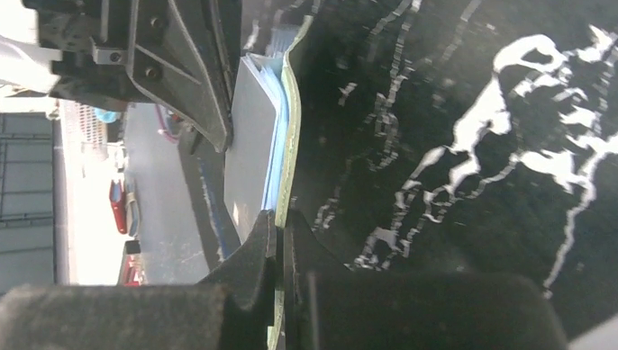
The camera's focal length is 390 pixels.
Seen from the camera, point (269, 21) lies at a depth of 29.2 centimeters.
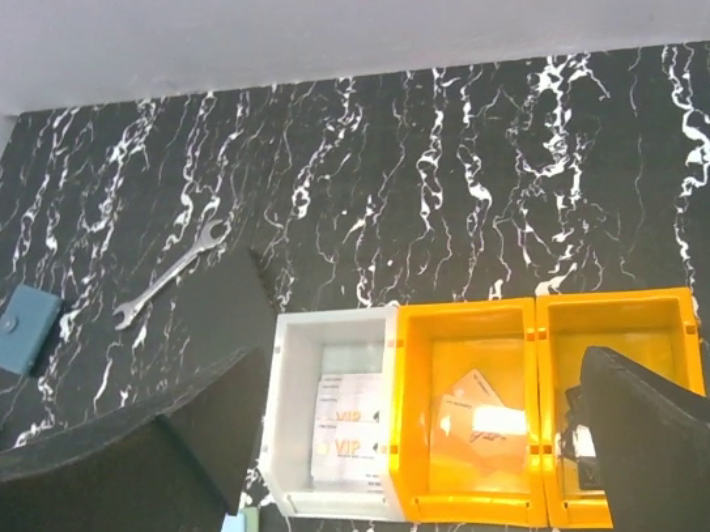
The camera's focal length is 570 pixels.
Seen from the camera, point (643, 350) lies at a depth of 46.9 centimeters.
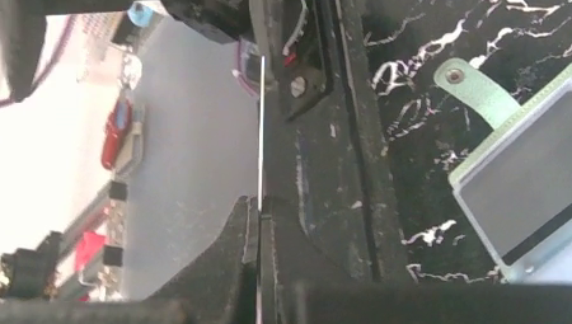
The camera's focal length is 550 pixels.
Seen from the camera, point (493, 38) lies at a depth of 35.7 centimeters.
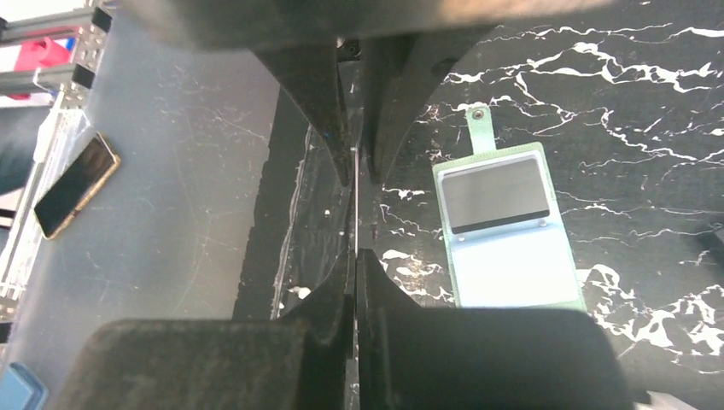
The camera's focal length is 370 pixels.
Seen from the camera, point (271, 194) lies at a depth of 43.8 centimeters.
